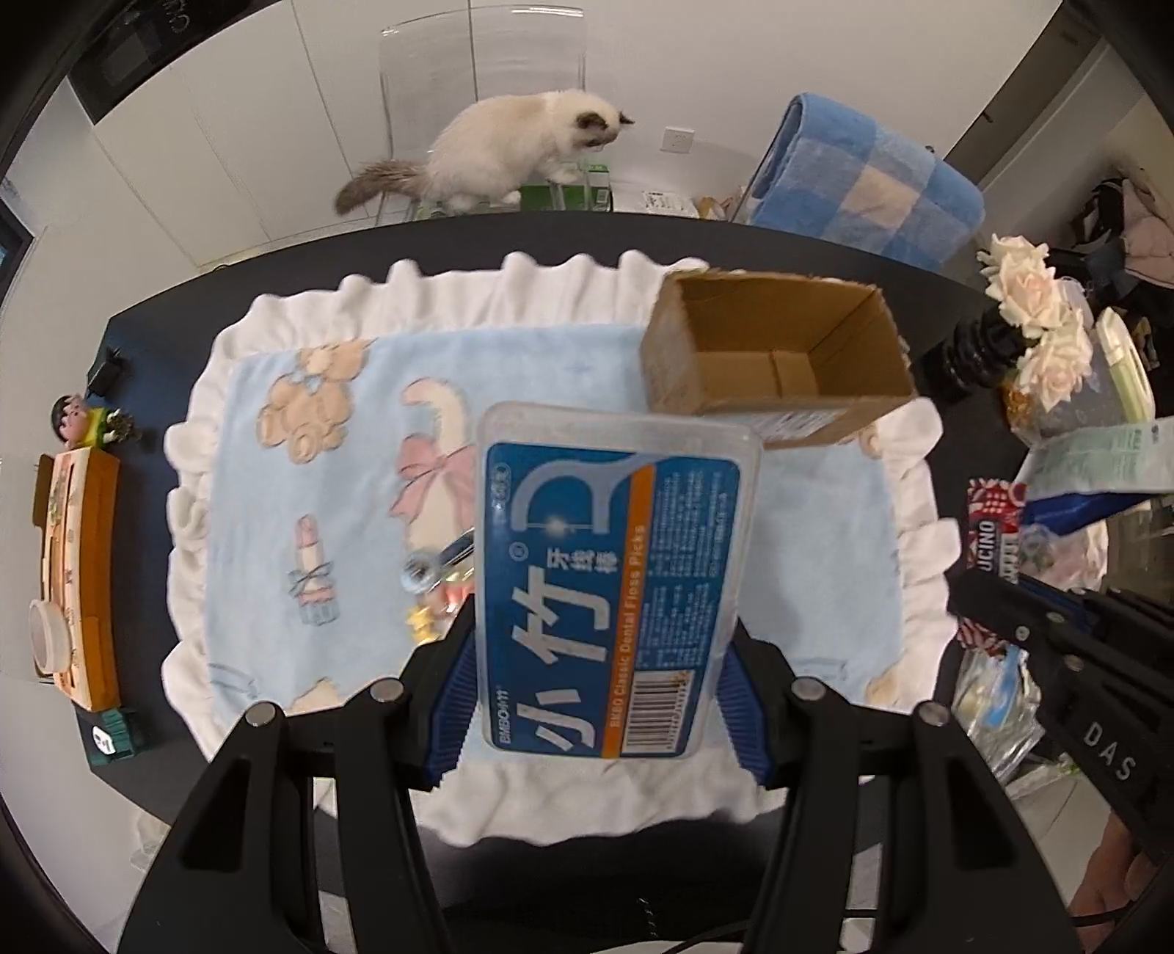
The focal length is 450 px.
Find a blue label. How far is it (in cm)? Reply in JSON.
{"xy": [613, 587], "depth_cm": 8.3}
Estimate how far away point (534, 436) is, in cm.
7.8
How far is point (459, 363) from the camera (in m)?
0.40
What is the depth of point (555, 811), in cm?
31.7
